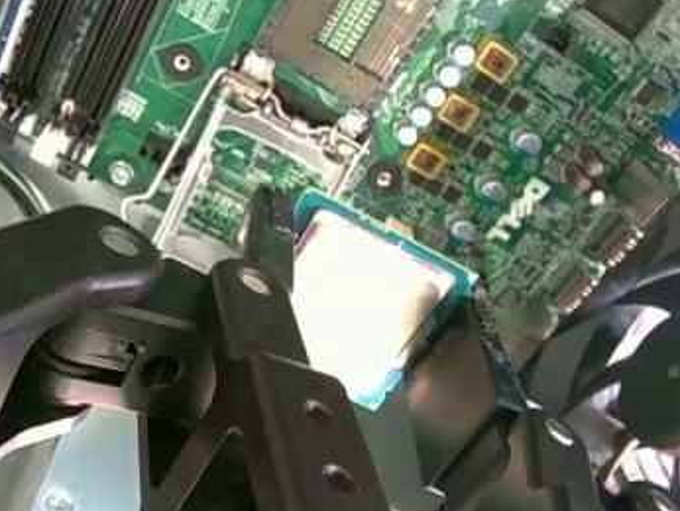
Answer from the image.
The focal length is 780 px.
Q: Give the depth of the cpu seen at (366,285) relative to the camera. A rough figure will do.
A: 0.15 meters.
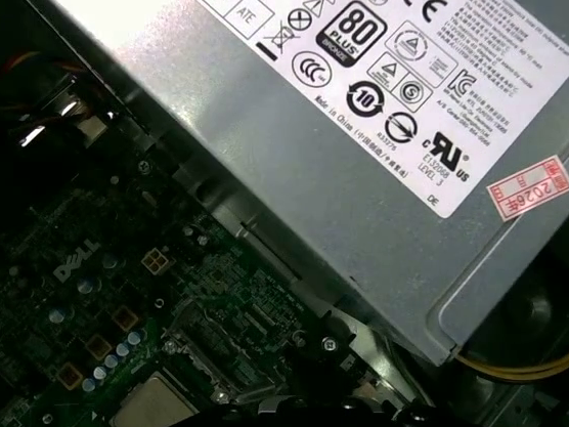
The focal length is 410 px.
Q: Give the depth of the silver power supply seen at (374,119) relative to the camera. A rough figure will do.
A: 0.07 meters.
